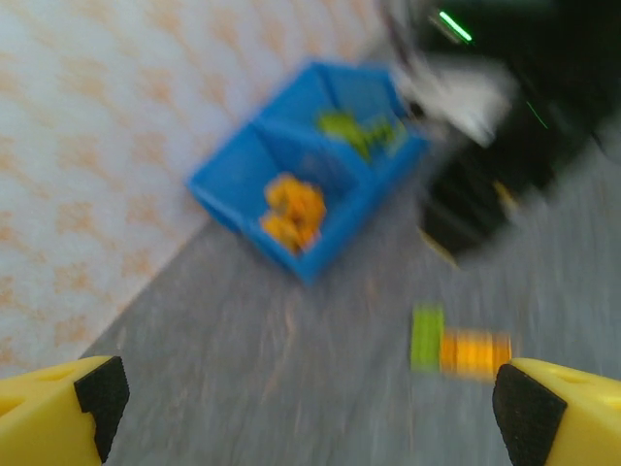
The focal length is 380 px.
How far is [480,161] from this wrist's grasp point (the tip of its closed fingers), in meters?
0.21

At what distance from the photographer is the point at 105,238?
58.4 centimetres

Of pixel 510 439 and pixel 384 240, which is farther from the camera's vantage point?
pixel 384 240

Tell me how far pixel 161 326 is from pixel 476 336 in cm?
43.7

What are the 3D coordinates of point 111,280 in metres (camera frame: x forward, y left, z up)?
(0.613, 0.314, -0.075)

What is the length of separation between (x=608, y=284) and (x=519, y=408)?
15.16 inches

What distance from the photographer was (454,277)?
0.44m

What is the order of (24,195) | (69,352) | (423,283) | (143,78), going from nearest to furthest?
(423,283) < (24,195) < (143,78) < (69,352)

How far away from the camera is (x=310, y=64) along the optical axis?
0.64 m

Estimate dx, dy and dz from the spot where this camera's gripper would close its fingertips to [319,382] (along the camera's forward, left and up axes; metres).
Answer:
(0.338, -0.015, -0.133)

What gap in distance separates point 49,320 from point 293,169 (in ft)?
1.44

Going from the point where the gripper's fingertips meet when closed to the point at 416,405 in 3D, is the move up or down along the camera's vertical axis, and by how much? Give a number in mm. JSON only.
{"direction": "down", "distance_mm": 137}

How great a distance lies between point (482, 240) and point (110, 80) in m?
0.51

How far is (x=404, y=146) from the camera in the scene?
521 millimetres

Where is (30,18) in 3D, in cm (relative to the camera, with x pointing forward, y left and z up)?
(43.9, 31.9, 24.9)

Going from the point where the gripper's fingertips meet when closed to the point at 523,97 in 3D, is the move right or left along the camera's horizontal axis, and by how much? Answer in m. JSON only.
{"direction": "right", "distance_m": 0.125}

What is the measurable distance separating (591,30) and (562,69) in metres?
0.02

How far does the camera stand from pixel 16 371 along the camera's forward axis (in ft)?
1.86

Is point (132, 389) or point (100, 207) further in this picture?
point (100, 207)

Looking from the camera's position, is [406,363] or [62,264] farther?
[62,264]

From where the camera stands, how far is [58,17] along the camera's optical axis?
1.495 feet

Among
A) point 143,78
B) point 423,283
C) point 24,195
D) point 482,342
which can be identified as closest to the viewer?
point 482,342

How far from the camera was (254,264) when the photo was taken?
0.57 m

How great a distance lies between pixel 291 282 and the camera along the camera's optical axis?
0.53 meters

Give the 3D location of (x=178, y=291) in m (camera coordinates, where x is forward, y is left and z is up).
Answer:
(0.605, 0.203, -0.092)

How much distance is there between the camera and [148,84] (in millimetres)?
548

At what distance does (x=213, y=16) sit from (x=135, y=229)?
13.85 inches
